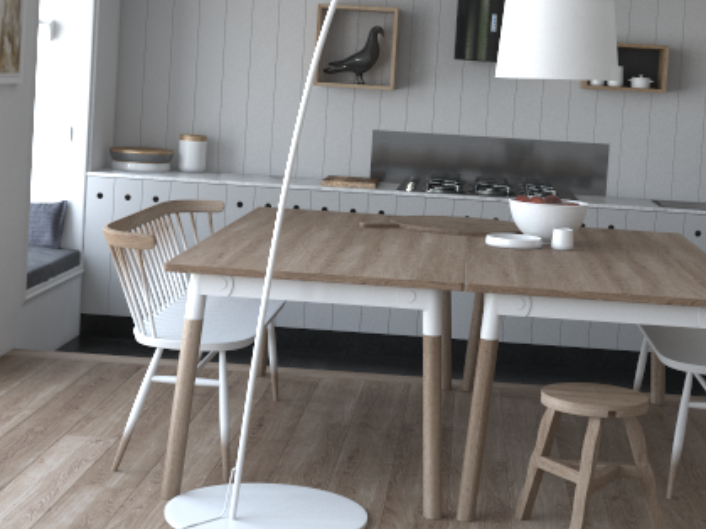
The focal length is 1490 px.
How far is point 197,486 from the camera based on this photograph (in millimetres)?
4935

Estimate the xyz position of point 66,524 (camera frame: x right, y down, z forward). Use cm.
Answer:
(-84, 76, 446)

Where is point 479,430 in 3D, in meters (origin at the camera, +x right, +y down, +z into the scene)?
(0.40, 0.51, 4.68)

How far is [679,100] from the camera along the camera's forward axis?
8318mm

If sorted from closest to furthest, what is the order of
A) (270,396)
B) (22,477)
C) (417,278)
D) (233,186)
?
(417,278) < (22,477) < (270,396) < (233,186)

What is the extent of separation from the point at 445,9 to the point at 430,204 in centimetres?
121

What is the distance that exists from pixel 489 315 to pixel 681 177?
4037 mm

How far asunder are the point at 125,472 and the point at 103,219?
325cm

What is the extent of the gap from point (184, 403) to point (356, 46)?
4.09 metres

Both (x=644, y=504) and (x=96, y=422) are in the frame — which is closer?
(x=644, y=504)

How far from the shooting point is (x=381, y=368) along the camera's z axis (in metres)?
7.73

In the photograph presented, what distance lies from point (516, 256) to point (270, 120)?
11.4 feet

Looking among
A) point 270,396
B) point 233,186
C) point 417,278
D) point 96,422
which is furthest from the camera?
point 233,186

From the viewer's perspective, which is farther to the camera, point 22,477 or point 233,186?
point 233,186

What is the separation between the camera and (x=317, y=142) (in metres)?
8.52

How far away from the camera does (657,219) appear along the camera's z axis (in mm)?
7848

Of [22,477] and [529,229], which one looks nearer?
[22,477]

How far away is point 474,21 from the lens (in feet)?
26.2

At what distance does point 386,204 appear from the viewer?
796 cm

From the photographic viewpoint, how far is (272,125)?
853cm

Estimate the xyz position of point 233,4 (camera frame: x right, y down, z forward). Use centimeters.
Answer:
(-69, -149, 846)

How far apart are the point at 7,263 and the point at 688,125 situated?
386 centimetres

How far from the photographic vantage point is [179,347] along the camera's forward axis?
4956 mm
